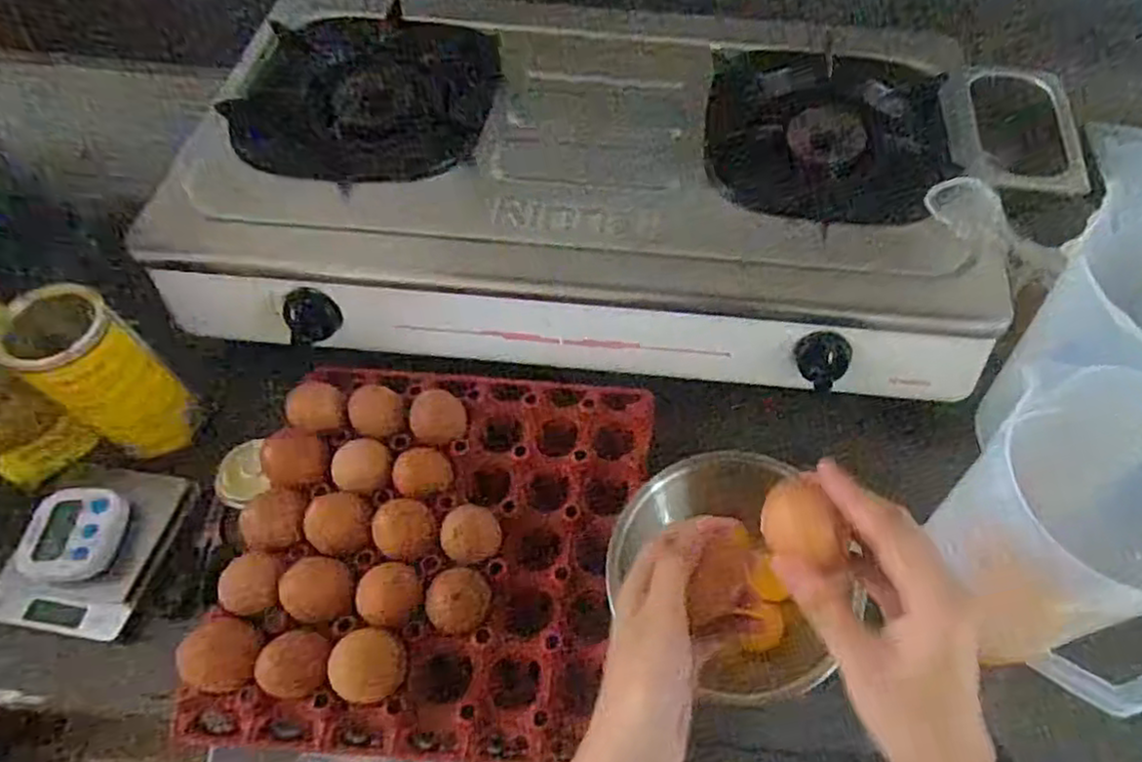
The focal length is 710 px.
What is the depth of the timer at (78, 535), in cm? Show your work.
Endpoints: (21, 537), (125, 537)
Physical size ≈ 7.6 cm
Size in pixels = 125 − 21 = 104 px
Depth = focal length × physical size ÷ size in pixels = 710 × 7.6 ÷ 104 = 51.9 cm
